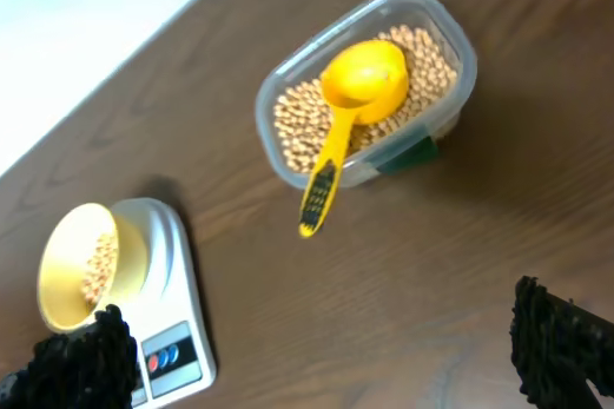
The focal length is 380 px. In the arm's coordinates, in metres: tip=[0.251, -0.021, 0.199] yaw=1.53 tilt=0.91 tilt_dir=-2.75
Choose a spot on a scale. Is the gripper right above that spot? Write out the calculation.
Scale: at (177, 296)
Spot straight below the gripper: (450, 341)
Gap right in the picture ~ -0.245 m
Gap up in the picture ~ 0.039 m
Picture right, in the arm's axes = (cos(yaw), sin(yaw)) = (cos(1.53), sin(1.53)) = (0.041, 0.999)
Picture up, in the arm's axes = (-sin(yaw), cos(yaw)) = (-0.999, 0.041)
Move = gap right * picture right + gap up * picture up = -0.245 * (0.041, 0.999) + 0.039 * (-0.999, 0.041) = (-0.049, -0.243) m
New position = tip + move = (0.251, -0.021) + (-0.049, -0.243) = (0.202, -0.264) m
Length of the move = sqrt((-0.049)**2 + (-0.243)**2) = 0.248 m
Lined up (within 0.02 m)? 0.248 >= 0.02, so no
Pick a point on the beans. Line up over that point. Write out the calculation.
Beans: at (290, 120)
Spot straight below the gripper: (450, 341)
Gap right in the picture ~ -0.094 m
Gap up in the picture ~ 0.167 m
Picture right, in the arm's axes = (cos(yaw), sin(yaw)) = (cos(1.53), sin(1.53)) = (0.041, 0.999)
Picture up, in the arm's axes = (-sin(yaw), cos(yaw)) = (-0.999, 0.041)
Move = gap right * picture right + gap up * picture up = -0.094 * (0.041, 0.999) + 0.167 * (-0.999, 0.041) = (-0.171, -0.087) m
New position = tip + move = (0.251, -0.021) + (-0.171, -0.087) = (0.080, -0.108) m
Length of the move = sqrt((-0.171)**2 + (-0.087)**2) = 0.192 m
Lined up before the move (within 0.02 m)? 0.192 >= 0.02, so no
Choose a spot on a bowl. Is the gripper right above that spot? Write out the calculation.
Bowl: at (59, 274)
Spot straight below the gripper: (450, 341)
Gap right in the picture ~ -0.370 m
Gap up in the picture ~ 0.061 m
Picture right, in the arm's axes = (cos(yaw), sin(yaw)) = (cos(1.53), sin(1.53)) = (0.041, 0.999)
Picture up, in the arm's axes = (-sin(yaw), cos(yaw)) = (-0.999, 0.041)
Move = gap right * picture right + gap up * picture up = -0.370 * (0.041, 0.999) + 0.061 * (-0.999, 0.041) = (-0.076, -0.367) m
New position = tip + move = (0.251, -0.021) + (-0.076, -0.367) = (0.175, -0.388) m
Length of the move = sqrt((-0.076)**2 + (-0.367)**2) = 0.375 m
Lined up (within 0.02 m)? 0.375 >= 0.02, so no
